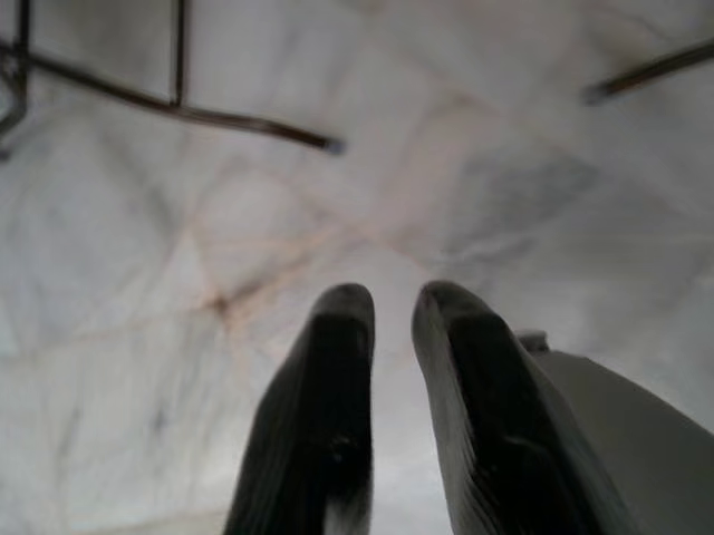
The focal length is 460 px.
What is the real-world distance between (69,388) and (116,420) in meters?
0.110

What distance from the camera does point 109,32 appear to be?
32.52 inches

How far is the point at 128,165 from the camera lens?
0.795 meters

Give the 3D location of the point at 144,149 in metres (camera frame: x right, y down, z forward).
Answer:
(-0.380, -0.210, 0.792)

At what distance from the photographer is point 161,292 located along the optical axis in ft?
2.494

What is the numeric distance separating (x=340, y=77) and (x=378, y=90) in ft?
0.235

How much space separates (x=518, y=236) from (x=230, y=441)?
54.5 cm

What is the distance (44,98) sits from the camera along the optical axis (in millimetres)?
836

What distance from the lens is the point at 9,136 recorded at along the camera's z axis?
0.842 metres

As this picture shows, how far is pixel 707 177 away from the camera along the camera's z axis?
26.99 inches

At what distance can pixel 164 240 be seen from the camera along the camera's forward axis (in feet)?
2.524

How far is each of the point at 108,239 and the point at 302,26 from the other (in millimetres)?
513

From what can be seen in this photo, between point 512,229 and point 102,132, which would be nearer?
point 512,229

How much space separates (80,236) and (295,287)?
16.59 inches

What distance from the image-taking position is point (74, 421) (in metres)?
0.783

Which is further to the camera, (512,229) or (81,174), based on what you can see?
(81,174)

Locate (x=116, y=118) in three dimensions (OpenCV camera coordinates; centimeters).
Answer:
(-43.8, -27.1, 80.6)

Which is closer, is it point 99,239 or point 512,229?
point 512,229

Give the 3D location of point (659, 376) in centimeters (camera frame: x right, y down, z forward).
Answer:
(40.3, 14.5, 59.1)

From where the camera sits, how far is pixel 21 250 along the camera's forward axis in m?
0.823

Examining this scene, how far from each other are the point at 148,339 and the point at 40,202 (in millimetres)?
343
